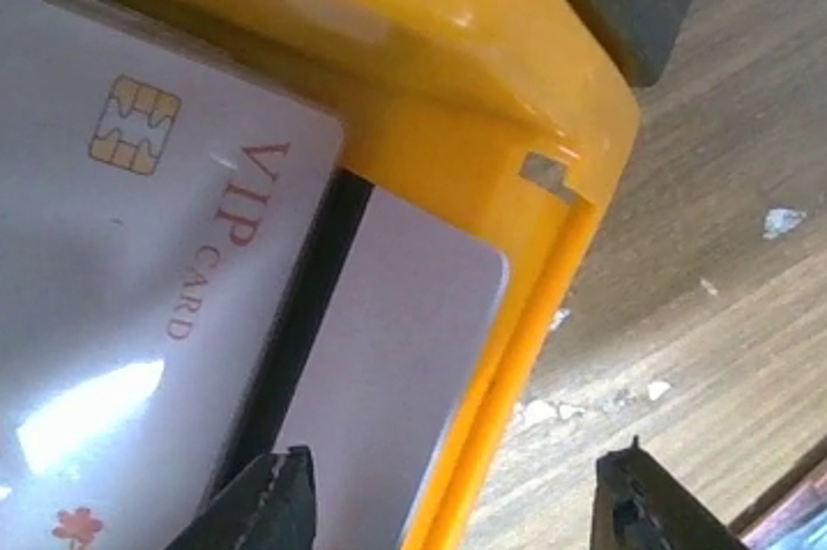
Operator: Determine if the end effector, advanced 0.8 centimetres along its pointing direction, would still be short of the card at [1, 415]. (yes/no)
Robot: Yes
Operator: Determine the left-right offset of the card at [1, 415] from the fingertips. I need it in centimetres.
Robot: Left: 5.7 centimetres
